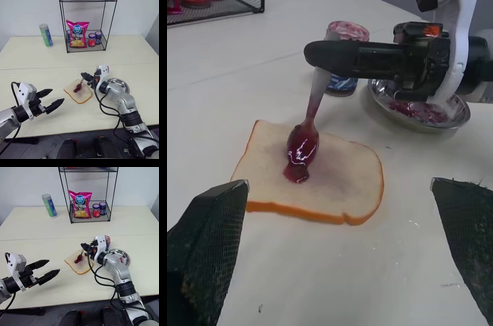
> I'd like to know the distance between the round shallow steel dish at (442,117) and the slim silvery metal spoon at (310,116). Answer in inches. Just the number.
8.2
> camera to the round shallow steel dish at (442,117) distance pls
Answer in inches. Just the number.
14.3
> Between the pale square bread slice at (339,184) and the spot at (169,238), which is further from where the shot was taken?
pale square bread slice at (339,184)
> Find which of the spot at (317,280) and the slim silvery metal spoon at (310,116) lies farther from the camera.
slim silvery metal spoon at (310,116)
